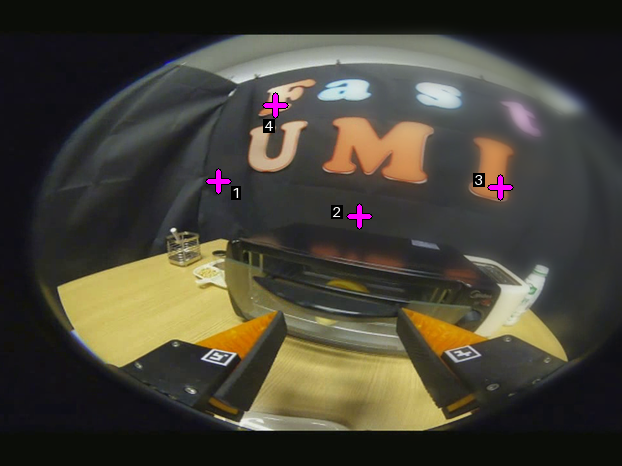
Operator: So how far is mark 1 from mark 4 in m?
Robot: 0.551 m
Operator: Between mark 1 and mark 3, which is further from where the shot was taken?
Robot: Mark 1
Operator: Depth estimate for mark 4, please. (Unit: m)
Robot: 0.848 m
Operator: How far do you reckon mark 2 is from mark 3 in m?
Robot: 0.567 m
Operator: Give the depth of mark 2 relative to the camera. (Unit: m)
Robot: 0.778 m
